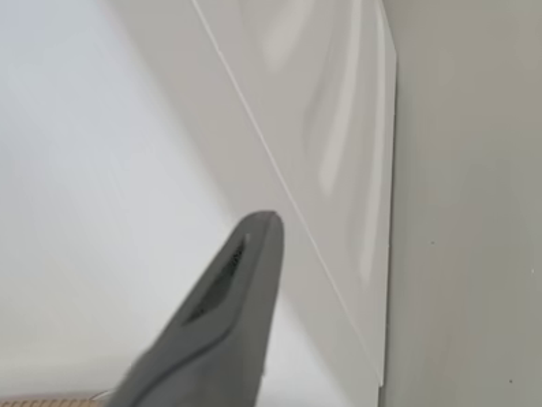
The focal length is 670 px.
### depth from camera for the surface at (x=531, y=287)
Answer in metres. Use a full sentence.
In camera coordinates, the surface at (x=531, y=287) has a depth of 0.487 m.

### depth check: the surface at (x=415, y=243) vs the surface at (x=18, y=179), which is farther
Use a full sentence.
For the surface at (x=415, y=243) versus the surface at (x=18, y=179), the deeper object is the surface at (x=415, y=243).

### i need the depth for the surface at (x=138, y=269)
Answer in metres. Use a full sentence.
The surface at (x=138, y=269) has a depth from the camera of 0.311 m.

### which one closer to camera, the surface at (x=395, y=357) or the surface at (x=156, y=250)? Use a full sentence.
The nearer to the camera, of the surface at (x=395, y=357) and the surface at (x=156, y=250), is the surface at (x=156, y=250).

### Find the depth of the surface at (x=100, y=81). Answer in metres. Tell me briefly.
The surface at (x=100, y=81) is at a depth of 0.226 m.

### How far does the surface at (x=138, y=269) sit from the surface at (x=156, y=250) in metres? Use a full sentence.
The segment joining the surface at (x=156, y=250) and the surface at (x=138, y=269) has a length of 0.019 m.

